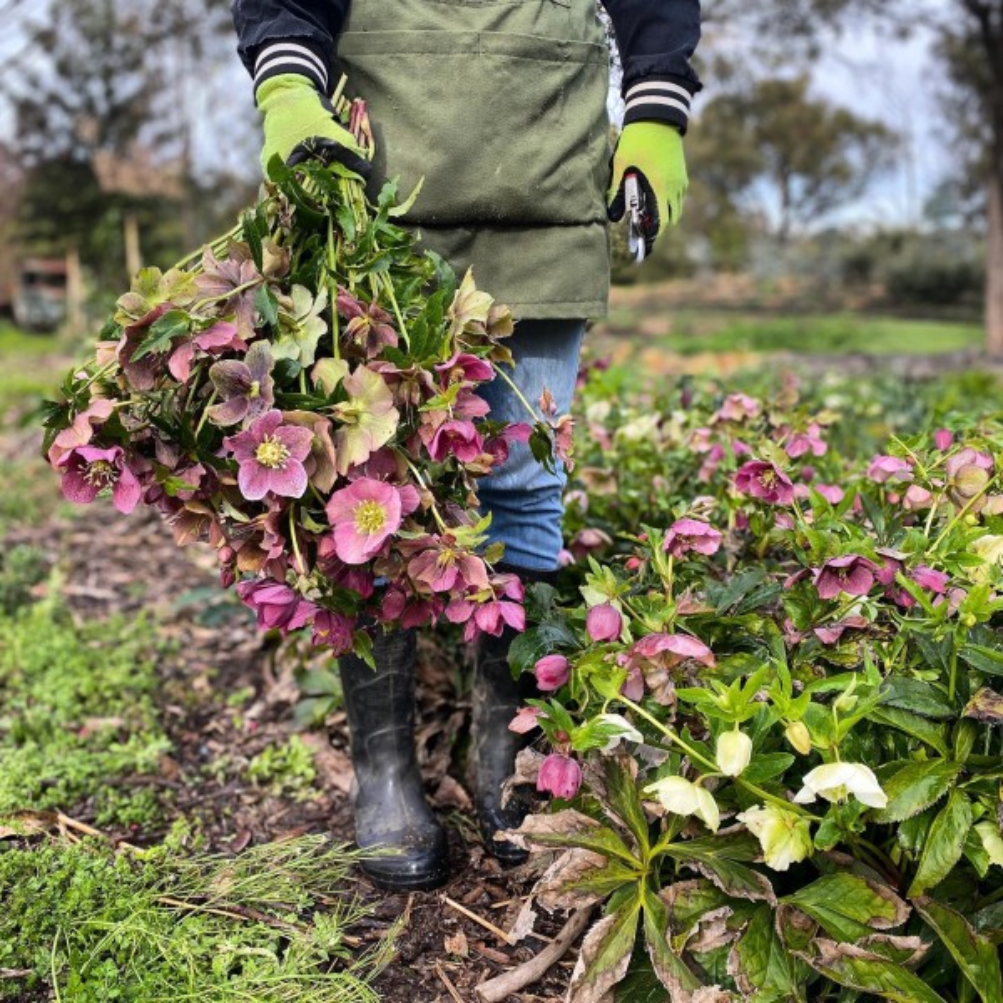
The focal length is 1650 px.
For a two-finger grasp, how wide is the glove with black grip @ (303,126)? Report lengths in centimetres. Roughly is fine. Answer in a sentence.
Edge to edge, the glove with black grip @ (303,126) spans 10 cm.

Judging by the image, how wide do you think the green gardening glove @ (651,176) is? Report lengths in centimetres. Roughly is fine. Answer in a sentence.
Width-wise, the green gardening glove @ (651,176) comes in at 9 cm.

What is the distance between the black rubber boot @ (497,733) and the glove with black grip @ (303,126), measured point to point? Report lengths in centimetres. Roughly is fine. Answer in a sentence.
The segment joining the black rubber boot @ (497,733) and the glove with black grip @ (303,126) has a length of 76 cm.

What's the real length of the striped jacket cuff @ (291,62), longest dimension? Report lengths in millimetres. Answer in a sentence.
In real life, the striped jacket cuff @ (291,62) is about 79 mm long.

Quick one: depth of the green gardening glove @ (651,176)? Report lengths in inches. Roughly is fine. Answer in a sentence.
The z-distance from the camera to the green gardening glove @ (651,176) is 77 in.

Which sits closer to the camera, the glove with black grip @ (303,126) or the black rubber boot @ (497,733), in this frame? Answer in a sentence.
Comparing the glove with black grip @ (303,126) and the black rubber boot @ (497,733), the smaller distance from the camera belongs to the glove with black grip.

